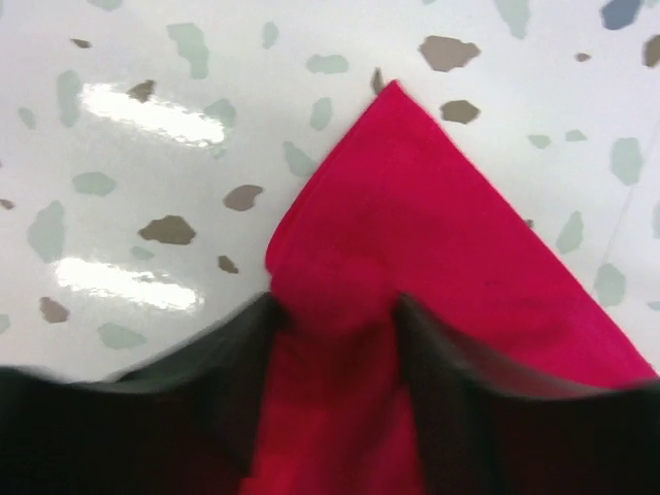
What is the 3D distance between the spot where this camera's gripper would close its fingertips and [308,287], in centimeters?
1.1

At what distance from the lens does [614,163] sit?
15.5 centimetres

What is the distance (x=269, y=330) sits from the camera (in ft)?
0.378

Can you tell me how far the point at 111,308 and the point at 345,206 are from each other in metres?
0.094

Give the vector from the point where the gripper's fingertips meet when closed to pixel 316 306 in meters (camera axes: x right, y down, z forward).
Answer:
(-0.007, 0.002, 0.004)

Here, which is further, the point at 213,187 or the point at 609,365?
the point at 609,365

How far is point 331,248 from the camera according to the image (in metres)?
0.150

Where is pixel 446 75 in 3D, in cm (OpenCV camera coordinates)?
(3.8, -6.3, 14.3)

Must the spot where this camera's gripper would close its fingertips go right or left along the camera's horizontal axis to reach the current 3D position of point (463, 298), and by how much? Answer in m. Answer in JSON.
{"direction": "right", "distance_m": 0.049}

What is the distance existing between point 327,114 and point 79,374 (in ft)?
0.439

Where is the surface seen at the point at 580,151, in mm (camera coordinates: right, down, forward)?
(92, -39, 152)

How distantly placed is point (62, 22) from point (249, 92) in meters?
0.063

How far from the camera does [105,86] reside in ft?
0.441

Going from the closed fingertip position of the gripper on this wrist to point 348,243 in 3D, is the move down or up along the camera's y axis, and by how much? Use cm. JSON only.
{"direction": "up", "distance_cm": 2.2}

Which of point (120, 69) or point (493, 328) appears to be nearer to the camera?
point (120, 69)

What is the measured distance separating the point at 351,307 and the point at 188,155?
0.264 feet

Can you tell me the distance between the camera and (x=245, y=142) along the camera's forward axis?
0.142m

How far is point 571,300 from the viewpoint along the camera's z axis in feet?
0.522

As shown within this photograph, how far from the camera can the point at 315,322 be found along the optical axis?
0.508 ft

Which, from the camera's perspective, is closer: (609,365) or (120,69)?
(120,69)

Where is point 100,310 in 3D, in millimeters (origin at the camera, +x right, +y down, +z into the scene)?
(-88, 21, 148)

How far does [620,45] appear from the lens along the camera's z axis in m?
0.147

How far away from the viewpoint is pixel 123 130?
0.451ft

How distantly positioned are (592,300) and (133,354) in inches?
7.14

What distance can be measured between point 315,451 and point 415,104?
0.456 feet
